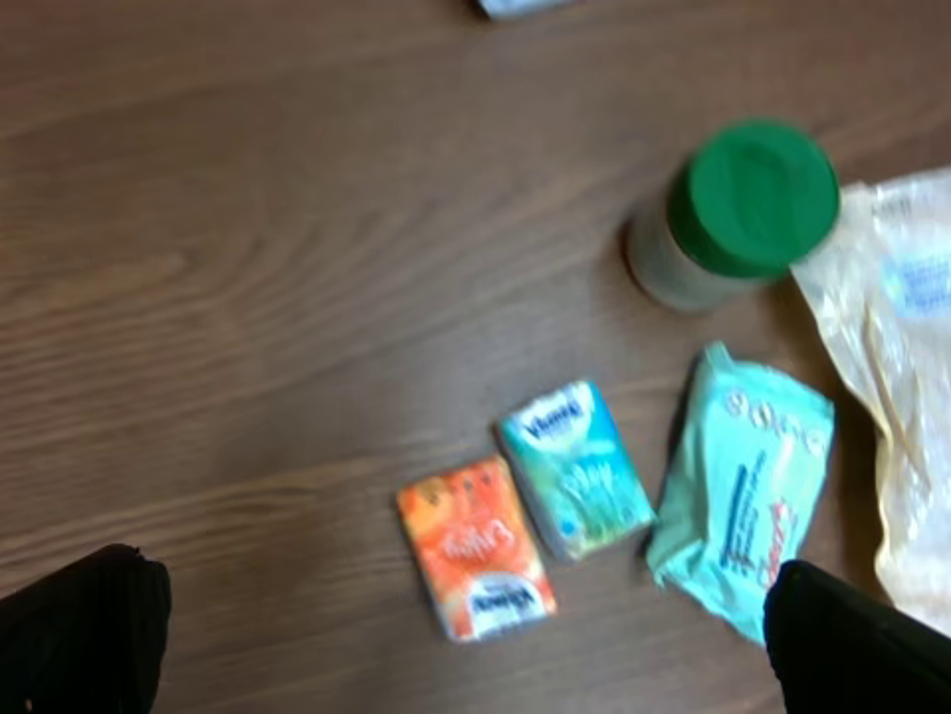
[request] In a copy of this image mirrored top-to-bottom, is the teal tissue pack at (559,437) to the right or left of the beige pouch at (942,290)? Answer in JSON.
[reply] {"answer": "left"}
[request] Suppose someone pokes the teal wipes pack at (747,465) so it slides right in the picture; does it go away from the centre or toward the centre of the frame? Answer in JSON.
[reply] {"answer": "away from the centre"}
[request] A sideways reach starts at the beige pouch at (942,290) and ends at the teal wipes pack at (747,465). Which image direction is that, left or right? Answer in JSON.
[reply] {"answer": "left"}
